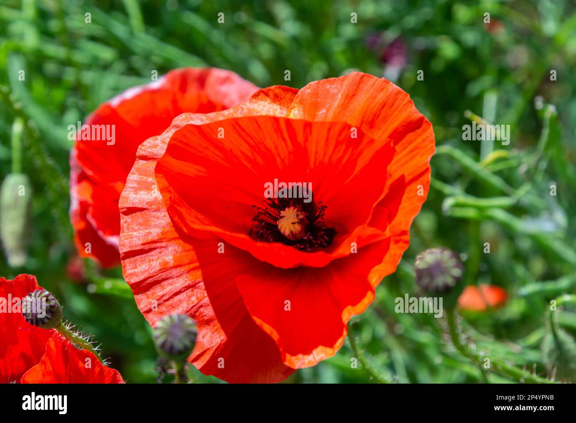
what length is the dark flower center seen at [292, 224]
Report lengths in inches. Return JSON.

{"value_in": 0.9}

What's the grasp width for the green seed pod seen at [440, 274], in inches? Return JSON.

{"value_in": 0.5}

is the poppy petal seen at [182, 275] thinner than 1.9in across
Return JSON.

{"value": false}

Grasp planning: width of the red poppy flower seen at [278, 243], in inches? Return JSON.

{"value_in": 3.2}

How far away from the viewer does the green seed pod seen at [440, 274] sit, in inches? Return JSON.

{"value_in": 8.8}

